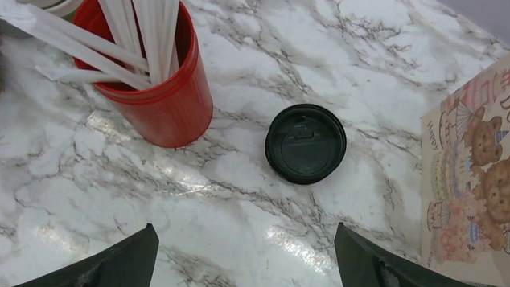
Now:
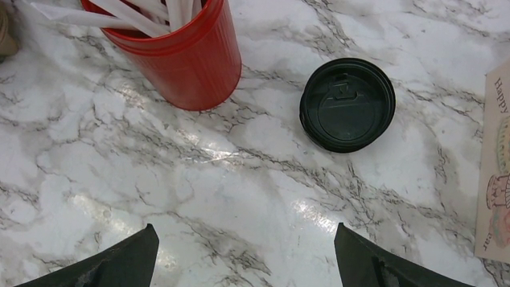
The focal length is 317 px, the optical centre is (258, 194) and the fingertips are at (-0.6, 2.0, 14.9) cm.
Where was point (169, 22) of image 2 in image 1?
[149, 73]
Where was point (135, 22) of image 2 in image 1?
[120, 75]
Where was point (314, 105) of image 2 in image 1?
[277, 143]
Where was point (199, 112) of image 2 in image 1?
[174, 149]
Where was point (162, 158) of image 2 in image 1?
[140, 191]
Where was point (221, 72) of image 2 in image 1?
[195, 115]
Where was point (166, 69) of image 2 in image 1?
[147, 114]
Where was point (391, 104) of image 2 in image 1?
[343, 142]
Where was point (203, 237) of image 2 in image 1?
[178, 264]
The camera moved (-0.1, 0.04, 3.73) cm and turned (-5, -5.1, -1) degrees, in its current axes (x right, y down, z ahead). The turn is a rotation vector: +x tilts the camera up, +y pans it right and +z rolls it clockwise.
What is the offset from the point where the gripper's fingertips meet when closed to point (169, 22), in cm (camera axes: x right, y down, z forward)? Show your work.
In image 1: (149, 73)
Lens distortion: small
Corrected for the turn = (149, 73) rotated by (5, 5.1, 1) degrees = (179, 42)
Shift in y = 42 - 22 = 20 px
Pixels from centre = 42 - 194 = -152 px
Depth = (focal length · move down - pixels from centre · move ahead) / shift = (317 · 0.04 - (-152) · 3.73) / 20 = (12.68 - (-566.96)) / 20 = 579.64 / 20 = 29.0 cm
Right of the camera ≈ -8.2 cm
Down from the camera ≈ -16.0 cm
From the fingertips = (right, down, depth) - fingertips = (-8.2, -16.0, 29.0) - (-0.6, 2.0, 14.9) = (-7.6, -18.0, 14.1) cm
If I closed now, would that point be between the fingertips? no
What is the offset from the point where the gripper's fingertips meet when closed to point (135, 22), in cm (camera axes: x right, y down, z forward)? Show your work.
In image 1: (120, 75)
Lens distortion: small
Corrected for the turn = (120, 75) rotated by (5, 5.1, 1) degrees = (150, 45)
Shift in y = 45 - 22 = 23 px
Pixels from centre = 45 - 194 = -149 px
Depth = (focal length · move down - pixels from centre · move ahead) / shift = (317 · 0.04 - (-149) · 3.73) / 23 = (12.68 - (-555.77)) / 23 = 568.45 / 23 = 24.7 cm
Right of the camera ≈ -9.7 cm
Down from the camera ≈ -13.6 cm
From the fingertips = (right, down, depth) - fingertips = (-9.7, -13.6, 24.7) - (-0.6, 2.0, 14.9) = (-9.1, -15.6, 9.8) cm
If I closed now, would that point be between the fingertips? no
